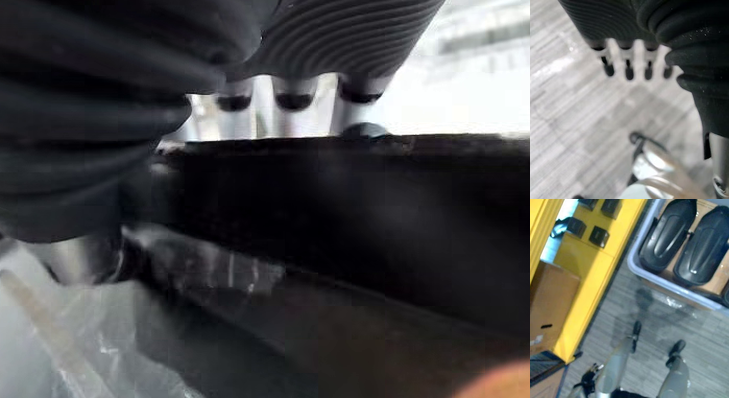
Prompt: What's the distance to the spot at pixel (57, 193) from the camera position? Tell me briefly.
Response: Looks like 6.1 cm.

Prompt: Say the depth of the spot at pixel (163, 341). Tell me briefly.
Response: Somewhere near 9.3 cm.

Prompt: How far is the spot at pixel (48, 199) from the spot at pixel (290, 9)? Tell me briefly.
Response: Close to 6.5 cm.

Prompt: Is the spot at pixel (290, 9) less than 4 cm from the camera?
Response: No.

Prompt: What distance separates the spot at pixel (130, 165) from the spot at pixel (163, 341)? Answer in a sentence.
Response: That's roughly 5.7 cm.

